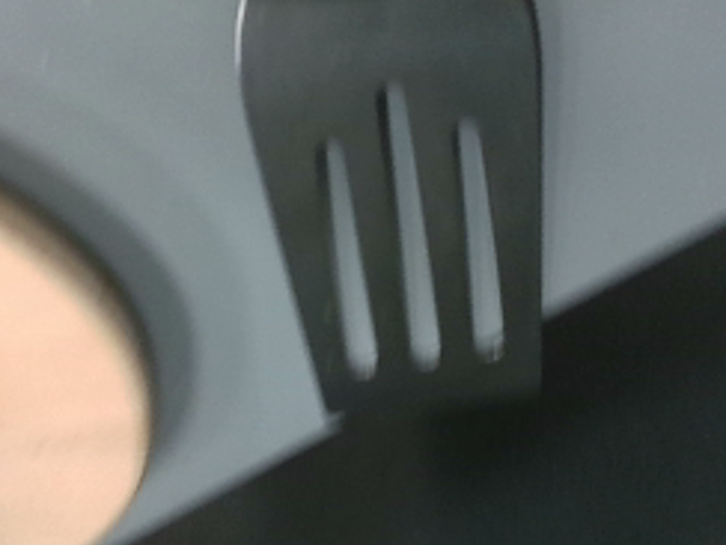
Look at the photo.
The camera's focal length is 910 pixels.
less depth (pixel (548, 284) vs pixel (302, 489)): pixel (548, 284)
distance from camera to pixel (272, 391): 0.170 metres
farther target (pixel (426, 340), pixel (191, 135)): pixel (426, 340)
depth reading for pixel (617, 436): 0.320 metres
